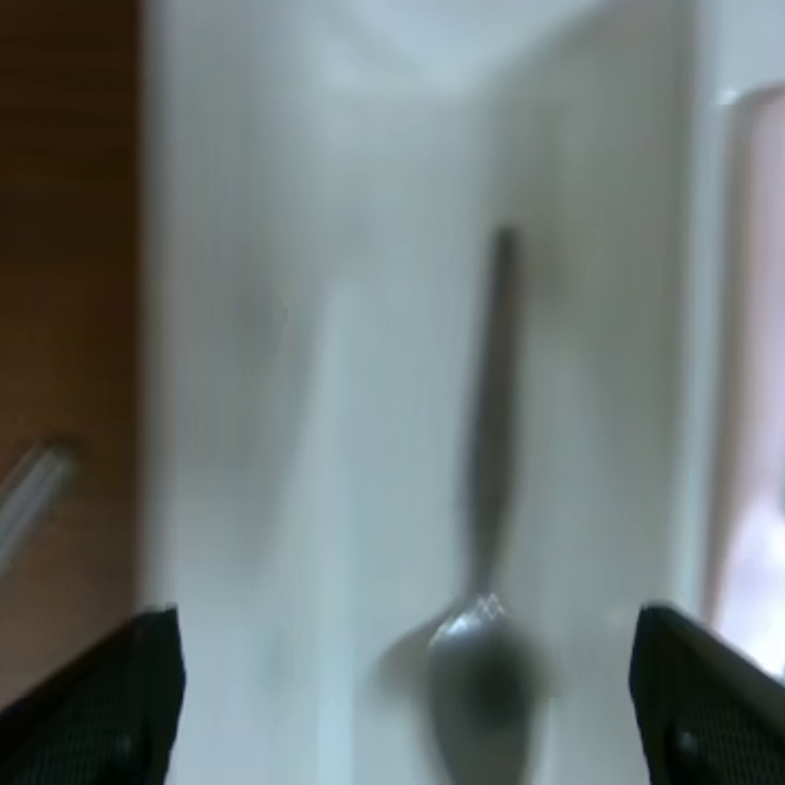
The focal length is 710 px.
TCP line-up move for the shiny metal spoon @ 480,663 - right by 0.7 inches; down by 2.6 inches
